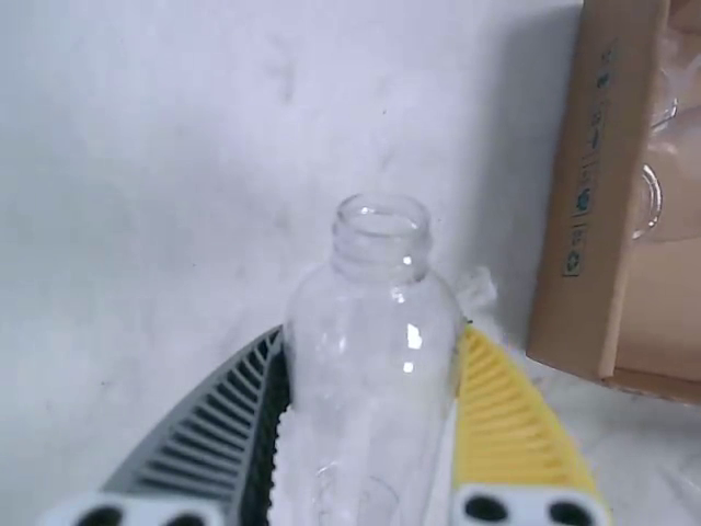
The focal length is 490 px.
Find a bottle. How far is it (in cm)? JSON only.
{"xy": [356, 397], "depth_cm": 11.5}
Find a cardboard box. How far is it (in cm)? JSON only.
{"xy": [617, 318], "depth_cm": 14.6}
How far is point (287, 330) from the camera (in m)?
0.123
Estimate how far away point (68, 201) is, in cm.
19.1
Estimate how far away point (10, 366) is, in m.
0.186
